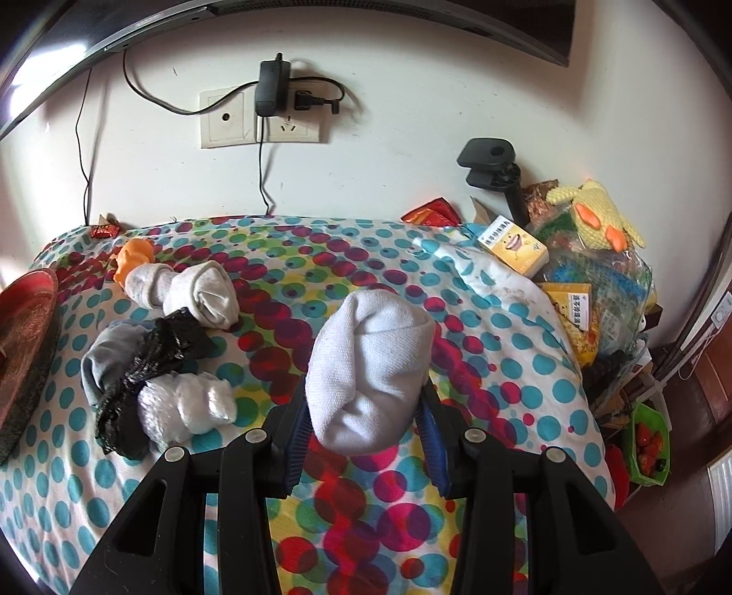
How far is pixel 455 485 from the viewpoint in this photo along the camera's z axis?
0.200 feet

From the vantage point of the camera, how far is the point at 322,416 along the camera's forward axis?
85mm

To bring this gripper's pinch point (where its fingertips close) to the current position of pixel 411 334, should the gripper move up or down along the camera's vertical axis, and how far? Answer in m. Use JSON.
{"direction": "up", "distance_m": 0.029}

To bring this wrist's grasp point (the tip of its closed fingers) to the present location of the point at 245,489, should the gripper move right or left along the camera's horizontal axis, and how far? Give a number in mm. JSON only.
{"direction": "left", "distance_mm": 29}

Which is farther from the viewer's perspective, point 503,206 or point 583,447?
point 503,206

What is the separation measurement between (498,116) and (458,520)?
0.482 metres

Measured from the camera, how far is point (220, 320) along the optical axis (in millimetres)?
222

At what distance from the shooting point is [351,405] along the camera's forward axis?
0.282 feet

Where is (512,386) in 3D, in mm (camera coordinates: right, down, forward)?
(135, 69, 227)

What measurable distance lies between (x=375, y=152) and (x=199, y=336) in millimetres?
323

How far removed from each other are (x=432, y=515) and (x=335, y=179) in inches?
15.97

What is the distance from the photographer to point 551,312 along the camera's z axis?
0.267 meters

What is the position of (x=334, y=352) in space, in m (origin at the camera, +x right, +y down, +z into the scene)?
(-0.010, 0.013, 0.090)

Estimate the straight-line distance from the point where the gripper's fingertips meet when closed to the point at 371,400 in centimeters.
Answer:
4.3

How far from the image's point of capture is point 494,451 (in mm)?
66

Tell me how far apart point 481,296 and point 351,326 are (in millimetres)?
262

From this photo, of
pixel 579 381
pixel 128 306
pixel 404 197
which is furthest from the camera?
pixel 404 197

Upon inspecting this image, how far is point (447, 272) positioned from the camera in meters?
0.340

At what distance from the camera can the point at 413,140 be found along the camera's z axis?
0.342 m

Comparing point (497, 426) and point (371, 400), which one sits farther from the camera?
point (497, 426)

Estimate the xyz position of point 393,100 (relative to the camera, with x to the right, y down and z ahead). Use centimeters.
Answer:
(3.8, -28.0, 29.8)

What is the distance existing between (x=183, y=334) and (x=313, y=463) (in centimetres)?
14.3

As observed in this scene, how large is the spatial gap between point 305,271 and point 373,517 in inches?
10.01

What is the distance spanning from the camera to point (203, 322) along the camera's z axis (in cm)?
22.0

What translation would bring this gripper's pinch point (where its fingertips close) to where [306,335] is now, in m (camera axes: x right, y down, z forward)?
(-0.053, -0.014, 0.118)

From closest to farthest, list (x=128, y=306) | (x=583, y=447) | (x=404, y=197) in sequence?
(x=583, y=447) < (x=128, y=306) < (x=404, y=197)

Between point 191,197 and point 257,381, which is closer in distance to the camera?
point 257,381
